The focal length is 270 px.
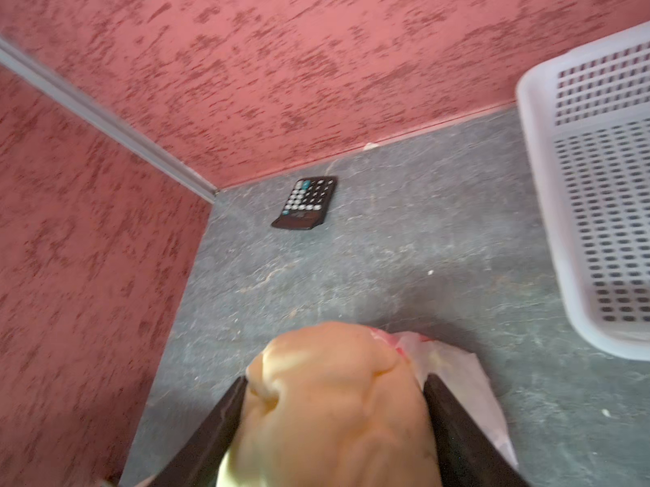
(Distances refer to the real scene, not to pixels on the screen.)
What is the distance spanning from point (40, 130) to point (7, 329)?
1.260ft

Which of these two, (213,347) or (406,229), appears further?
(213,347)

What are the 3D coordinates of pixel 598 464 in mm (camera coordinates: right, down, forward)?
(278, 210, 274)

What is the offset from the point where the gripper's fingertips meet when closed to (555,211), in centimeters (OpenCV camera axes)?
(24.4, -8.0, 18.9)

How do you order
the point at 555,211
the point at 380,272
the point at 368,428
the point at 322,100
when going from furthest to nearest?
the point at 322,100, the point at 380,272, the point at 555,211, the point at 368,428

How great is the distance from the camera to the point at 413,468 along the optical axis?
0.076 metres

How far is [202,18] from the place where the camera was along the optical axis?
1.458 feet

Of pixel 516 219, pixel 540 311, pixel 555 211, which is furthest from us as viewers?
pixel 516 219

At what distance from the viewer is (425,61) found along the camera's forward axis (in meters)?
0.448

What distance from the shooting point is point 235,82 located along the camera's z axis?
1.782ft

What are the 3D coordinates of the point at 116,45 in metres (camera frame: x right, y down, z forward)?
(-0.388, -0.347, 0.514)

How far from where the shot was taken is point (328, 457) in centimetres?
7.1

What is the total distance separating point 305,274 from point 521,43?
51.3cm

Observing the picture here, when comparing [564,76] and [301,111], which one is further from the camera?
[301,111]

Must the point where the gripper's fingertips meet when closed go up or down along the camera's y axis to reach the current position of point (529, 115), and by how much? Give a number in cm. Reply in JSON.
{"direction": "up", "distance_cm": 20.1}

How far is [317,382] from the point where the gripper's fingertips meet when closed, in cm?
2.0

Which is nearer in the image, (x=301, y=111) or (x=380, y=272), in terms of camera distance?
(x=380, y=272)

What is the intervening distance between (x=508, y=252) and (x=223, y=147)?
684mm

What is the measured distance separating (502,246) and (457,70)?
288mm

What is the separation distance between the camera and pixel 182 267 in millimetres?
838

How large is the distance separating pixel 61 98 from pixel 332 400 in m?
0.874

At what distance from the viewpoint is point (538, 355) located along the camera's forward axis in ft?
1.081

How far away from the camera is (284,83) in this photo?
1.732 feet

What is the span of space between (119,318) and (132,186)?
0.318m

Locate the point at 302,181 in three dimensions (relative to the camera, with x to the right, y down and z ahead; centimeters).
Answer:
(-5.3, -14.2, 66.5)

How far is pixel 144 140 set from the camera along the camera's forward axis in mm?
745

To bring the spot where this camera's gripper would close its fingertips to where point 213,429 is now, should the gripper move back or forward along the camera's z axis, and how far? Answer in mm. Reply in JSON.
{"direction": "back", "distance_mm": 22}
